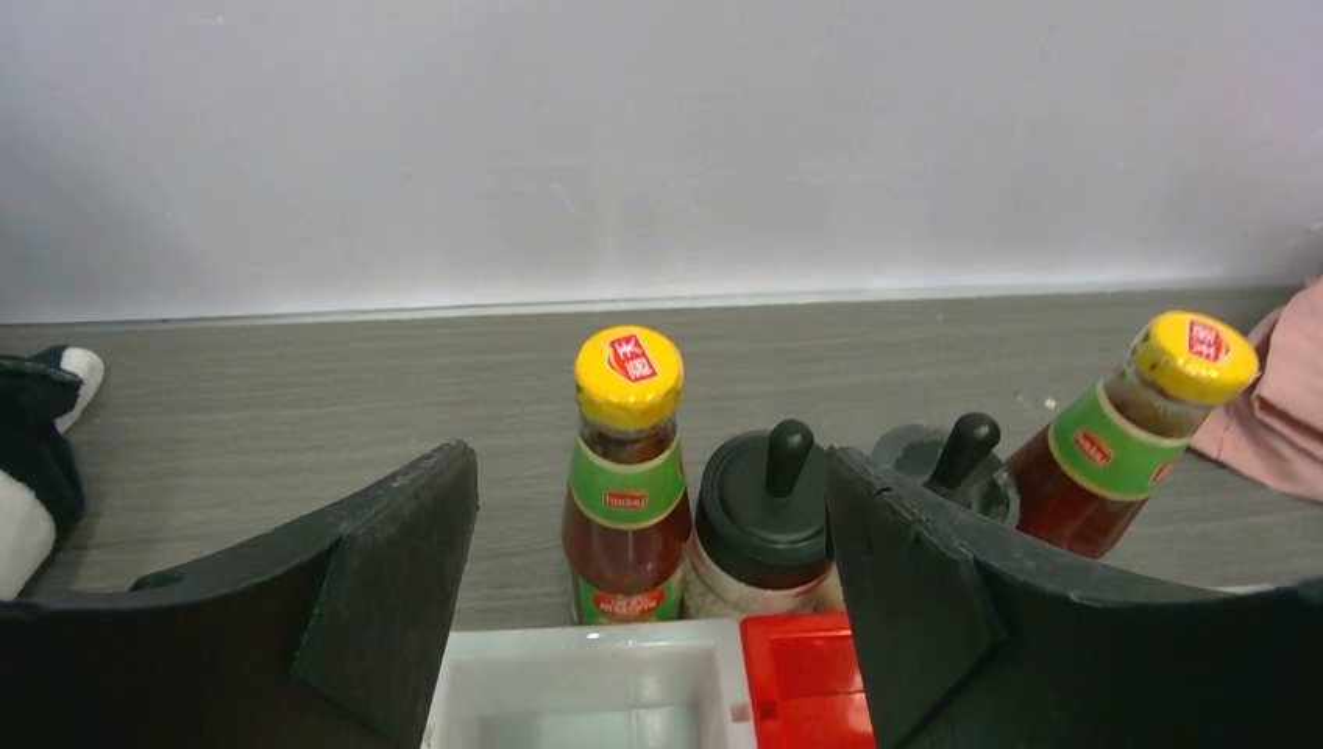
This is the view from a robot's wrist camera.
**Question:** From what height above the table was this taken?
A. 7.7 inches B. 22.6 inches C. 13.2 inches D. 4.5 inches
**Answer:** C.

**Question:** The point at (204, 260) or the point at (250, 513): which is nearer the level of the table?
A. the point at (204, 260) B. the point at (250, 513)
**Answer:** B.

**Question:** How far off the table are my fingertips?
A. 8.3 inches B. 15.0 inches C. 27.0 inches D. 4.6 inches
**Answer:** A.

